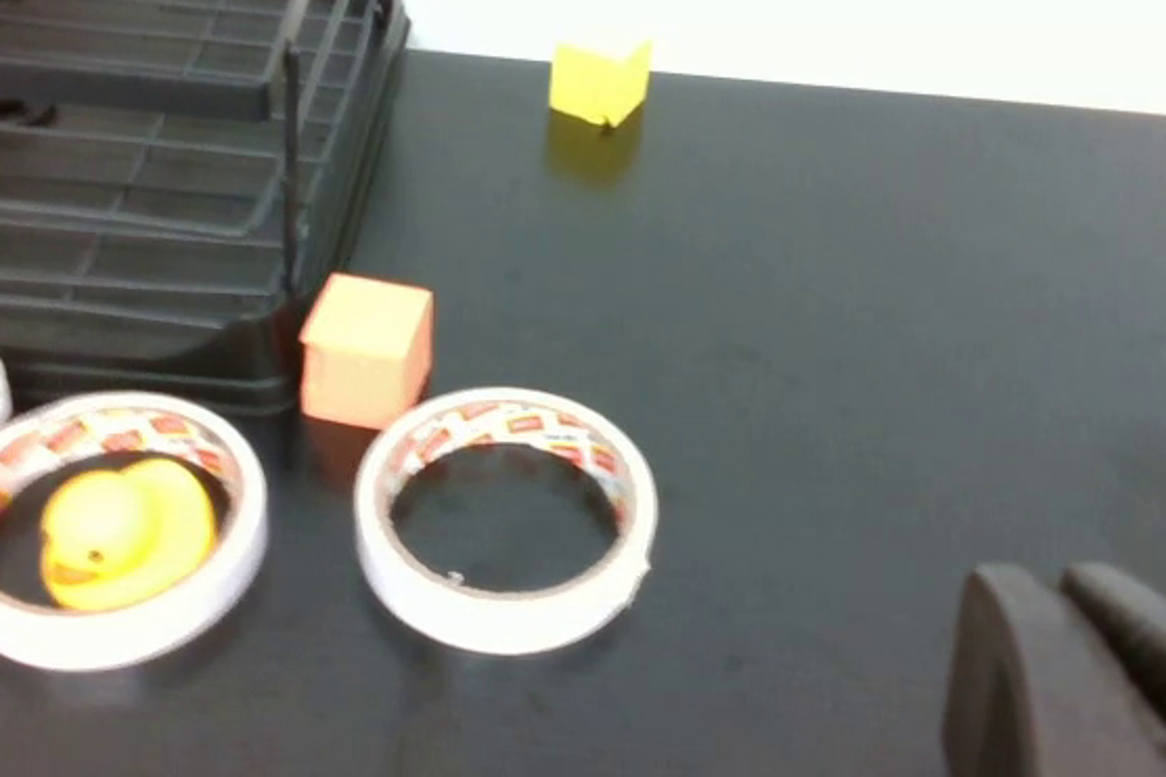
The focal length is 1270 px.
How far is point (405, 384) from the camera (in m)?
0.43
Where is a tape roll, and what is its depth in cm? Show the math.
Position in the image: (461, 616)
Endpoints: (356, 521), (656, 521)
Apparent size = 656 - 356 = 300 px
Physical size ≈ 9.3 cm
Distance from the camera = focal length * physical size / apparent size = 1270 * 9.3 / 300 = 39.4 cm
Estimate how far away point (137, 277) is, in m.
0.47
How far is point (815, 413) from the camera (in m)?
0.47
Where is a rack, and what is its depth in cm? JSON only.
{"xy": [206, 160], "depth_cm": 53.4}
